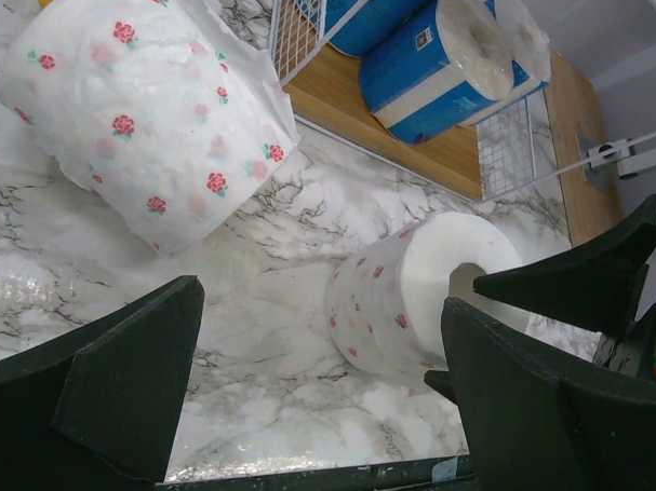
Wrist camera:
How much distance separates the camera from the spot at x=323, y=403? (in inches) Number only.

12.9

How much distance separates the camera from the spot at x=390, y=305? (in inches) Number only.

10.3

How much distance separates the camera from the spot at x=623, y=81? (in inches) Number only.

34.6

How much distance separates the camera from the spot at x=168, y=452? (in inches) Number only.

4.7

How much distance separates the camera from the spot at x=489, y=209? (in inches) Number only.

21.5

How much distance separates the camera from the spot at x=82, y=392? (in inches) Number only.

3.1

